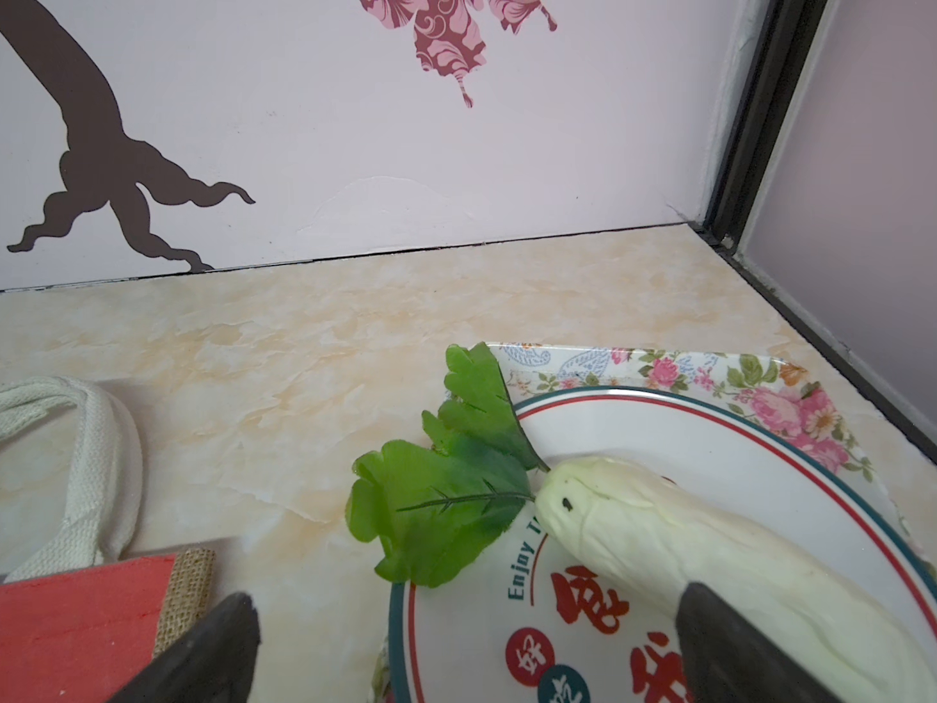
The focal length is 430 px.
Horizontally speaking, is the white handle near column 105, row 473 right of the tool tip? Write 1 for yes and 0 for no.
0
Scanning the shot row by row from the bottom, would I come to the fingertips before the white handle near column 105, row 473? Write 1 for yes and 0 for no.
1
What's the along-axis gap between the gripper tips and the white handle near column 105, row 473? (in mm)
128 mm
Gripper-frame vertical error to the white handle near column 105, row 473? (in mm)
down by 70 mm
